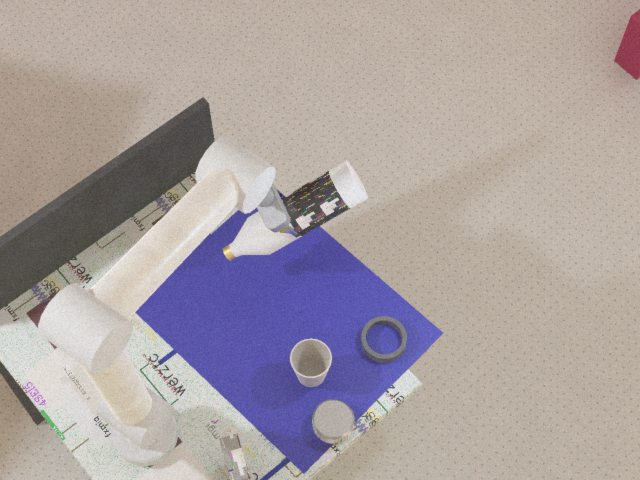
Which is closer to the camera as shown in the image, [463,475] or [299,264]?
[299,264]

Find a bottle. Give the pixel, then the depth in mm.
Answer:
(302,211), 2412 mm

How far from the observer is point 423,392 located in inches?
125.26

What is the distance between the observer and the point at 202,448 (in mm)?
2438

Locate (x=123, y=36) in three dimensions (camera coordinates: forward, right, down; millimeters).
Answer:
(3686, -598, -620)

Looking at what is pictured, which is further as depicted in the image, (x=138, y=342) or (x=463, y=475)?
(x=463, y=475)

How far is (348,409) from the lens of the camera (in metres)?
2.44

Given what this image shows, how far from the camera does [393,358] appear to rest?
250.4 cm

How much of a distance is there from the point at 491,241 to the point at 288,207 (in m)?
1.10

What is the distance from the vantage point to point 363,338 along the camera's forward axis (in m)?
2.52

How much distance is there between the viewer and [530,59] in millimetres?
3647

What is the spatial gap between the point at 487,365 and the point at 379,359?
78.7cm

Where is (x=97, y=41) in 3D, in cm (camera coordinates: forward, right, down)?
(367.8, -67.6, -60.3)

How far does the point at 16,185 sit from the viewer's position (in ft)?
11.34

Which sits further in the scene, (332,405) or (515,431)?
(515,431)

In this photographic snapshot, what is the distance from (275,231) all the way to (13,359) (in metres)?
0.65

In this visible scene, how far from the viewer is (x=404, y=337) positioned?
8.253 ft

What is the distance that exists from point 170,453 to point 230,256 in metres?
0.41
